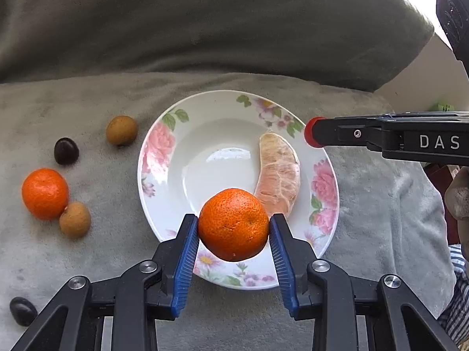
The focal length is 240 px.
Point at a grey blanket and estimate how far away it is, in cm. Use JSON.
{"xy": [180, 3], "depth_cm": 21.0}
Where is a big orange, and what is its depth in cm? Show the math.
Pixel: (233, 227)
Edges: (211, 197), (257, 253)
Span in the image = sqrt((257 - 211)^2 + (253 - 197)^2) = 72 px
True span ≈ 3.4 cm
Distance = focal length * true span / span in the image = 240 * 3.4 / 72 = 11.3 cm
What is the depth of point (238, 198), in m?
0.111
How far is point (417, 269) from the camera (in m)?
0.234
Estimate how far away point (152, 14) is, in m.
0.212
